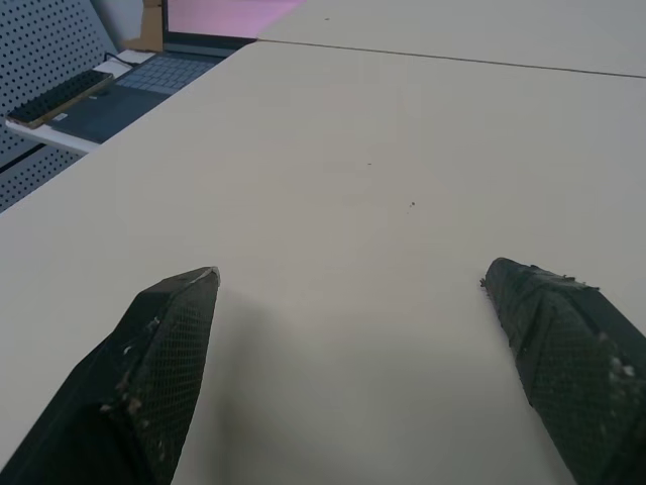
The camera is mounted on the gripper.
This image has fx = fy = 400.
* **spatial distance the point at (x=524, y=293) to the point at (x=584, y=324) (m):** 0.018
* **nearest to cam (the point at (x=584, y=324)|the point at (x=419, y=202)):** point at (x=584, y=324)
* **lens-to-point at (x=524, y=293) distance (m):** 0.083
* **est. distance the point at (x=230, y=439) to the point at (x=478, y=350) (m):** 0.061
